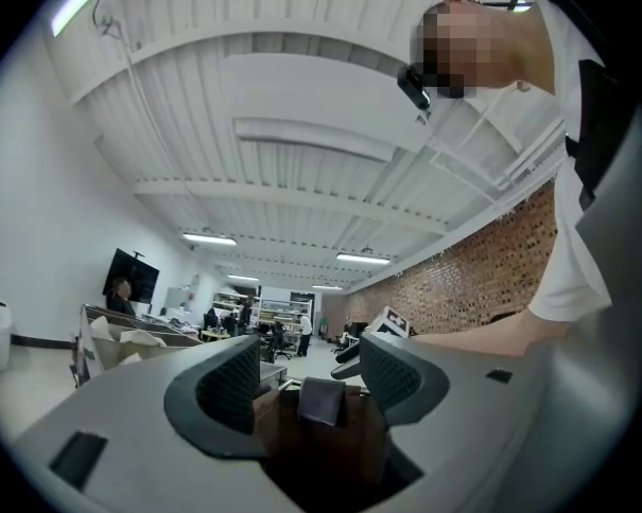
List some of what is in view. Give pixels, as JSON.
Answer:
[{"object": "cloth", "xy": [323, 402]}]

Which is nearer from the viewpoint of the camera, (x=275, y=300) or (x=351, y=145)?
(x=351, y=145)

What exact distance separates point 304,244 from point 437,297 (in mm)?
3049

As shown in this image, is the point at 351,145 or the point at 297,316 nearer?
the point at 351,145

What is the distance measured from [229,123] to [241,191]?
0.91 metres

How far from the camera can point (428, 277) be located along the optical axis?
9.676 feet

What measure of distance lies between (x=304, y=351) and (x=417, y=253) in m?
4.49

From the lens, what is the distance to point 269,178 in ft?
6.41

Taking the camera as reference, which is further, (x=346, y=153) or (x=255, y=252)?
(x=255, y=252)

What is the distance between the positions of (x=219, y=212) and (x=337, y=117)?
262.7 centimetres

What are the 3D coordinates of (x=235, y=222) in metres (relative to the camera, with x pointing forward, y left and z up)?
(2.942, 1.728, 0.698)

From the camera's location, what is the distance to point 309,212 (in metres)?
2.64

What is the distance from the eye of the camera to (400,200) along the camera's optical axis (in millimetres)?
2253

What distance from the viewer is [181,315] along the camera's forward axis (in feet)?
8.27

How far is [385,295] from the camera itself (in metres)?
4.27

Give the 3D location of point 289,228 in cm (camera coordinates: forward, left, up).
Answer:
(313.6, 63.6, 56.6)

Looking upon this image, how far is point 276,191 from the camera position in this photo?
2052mm

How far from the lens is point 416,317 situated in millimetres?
3049
